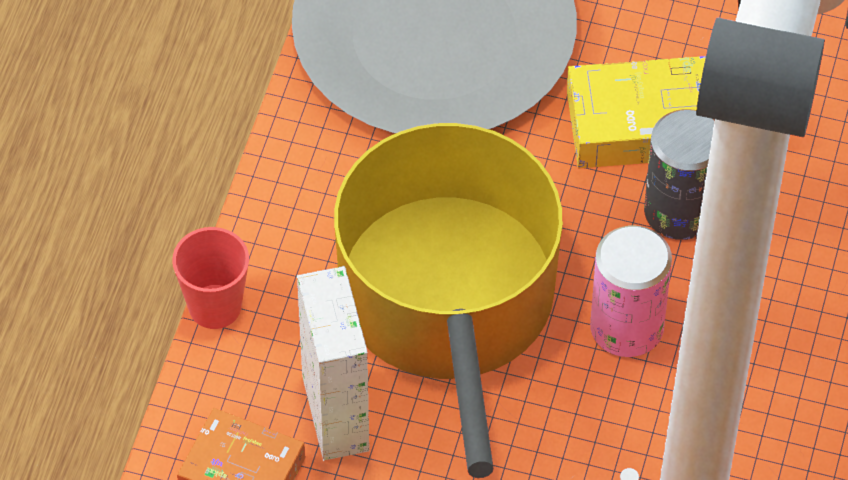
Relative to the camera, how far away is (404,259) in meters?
3.15

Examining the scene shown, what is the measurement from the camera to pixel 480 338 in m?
3.03

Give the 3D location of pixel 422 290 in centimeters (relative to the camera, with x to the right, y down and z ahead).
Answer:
(-0.1, 4.5, 313.0)

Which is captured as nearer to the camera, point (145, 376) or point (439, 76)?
point (439, 76)

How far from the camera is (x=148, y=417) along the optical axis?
3.06m

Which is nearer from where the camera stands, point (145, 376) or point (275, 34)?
point (145, 376)

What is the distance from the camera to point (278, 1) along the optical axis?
13.887 ft

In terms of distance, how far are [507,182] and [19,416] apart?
38.47 inches

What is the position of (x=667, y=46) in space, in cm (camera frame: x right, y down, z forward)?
(23.0, -18.3, 328.2)

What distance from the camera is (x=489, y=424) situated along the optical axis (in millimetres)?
3059

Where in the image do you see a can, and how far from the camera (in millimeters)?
[677, 173], 3071 millimeters

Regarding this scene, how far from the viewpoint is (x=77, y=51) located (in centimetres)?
419.1

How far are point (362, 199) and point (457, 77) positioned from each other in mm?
199

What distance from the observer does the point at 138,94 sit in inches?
163.67

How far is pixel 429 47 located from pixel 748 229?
872 mm

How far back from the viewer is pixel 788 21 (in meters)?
2.39

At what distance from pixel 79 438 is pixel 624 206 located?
95.1 cm

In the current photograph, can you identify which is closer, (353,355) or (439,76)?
(353,355)
